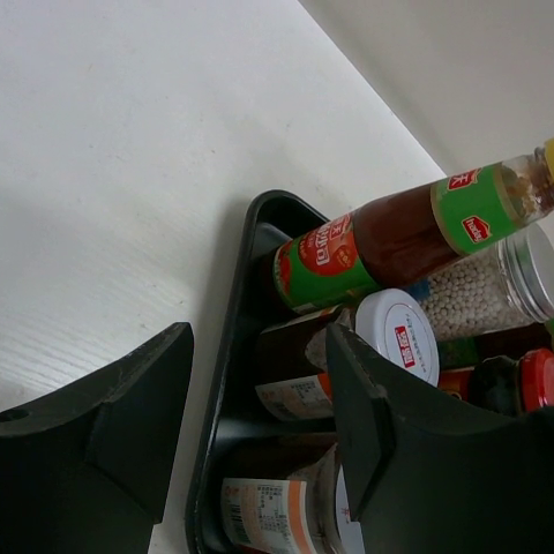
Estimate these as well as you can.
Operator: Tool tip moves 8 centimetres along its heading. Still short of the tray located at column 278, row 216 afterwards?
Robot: yes
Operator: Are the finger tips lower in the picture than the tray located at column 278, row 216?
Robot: yes
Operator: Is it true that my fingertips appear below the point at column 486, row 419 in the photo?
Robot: no
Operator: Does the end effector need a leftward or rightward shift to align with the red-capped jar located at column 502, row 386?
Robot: right
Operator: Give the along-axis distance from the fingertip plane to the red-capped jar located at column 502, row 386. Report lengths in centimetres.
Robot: 3.1 centimetres
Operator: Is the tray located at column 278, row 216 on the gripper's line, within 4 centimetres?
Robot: no
